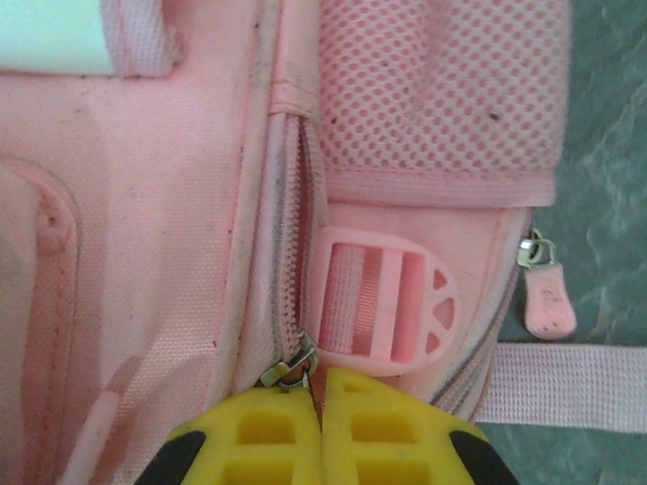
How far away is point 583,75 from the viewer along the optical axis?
0.133 meters

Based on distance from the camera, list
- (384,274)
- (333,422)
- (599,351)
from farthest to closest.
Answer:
1. (599,351)
2. (384,274)
3. (333,422)

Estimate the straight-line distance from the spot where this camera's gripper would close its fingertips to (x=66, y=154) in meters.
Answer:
0.084

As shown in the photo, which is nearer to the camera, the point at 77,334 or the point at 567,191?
the point at 77,334

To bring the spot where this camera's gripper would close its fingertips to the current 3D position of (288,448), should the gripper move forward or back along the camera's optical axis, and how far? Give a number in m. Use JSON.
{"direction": "back", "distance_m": 0.034}

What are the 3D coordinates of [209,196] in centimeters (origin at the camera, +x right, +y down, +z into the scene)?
(-2.6, -1.0, 8.8)

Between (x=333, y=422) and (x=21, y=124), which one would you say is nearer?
(x=333, y=422)

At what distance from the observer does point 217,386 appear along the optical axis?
79 mm

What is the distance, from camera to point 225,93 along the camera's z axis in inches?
3.47

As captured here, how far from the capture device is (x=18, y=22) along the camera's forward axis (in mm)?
84

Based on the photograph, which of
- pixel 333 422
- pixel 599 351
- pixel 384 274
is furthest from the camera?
pixel 599 351

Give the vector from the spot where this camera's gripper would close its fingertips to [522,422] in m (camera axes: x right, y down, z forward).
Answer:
(0.063, 0.025, 0.034)

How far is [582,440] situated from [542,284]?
5.1 cm

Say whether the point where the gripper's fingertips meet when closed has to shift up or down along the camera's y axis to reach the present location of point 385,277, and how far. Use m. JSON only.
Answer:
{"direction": "up", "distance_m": 0.027}

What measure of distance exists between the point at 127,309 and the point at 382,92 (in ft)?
0.253

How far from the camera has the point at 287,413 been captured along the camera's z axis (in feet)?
0.232

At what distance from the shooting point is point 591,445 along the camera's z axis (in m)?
0.124

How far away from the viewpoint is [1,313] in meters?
0.084

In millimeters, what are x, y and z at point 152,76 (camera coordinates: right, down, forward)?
(-41, -38, 91)

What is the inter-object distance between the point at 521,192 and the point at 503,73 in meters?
0.026

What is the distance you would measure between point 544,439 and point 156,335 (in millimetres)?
123

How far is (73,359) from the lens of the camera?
0.301ft

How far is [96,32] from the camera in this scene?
8.4 cm

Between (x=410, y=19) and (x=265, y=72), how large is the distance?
38 millimetres

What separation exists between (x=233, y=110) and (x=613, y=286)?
0.128m

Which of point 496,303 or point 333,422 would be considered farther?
point 496,303

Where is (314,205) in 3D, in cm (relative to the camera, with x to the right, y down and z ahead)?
(-0.3, -0.7, 8.6)
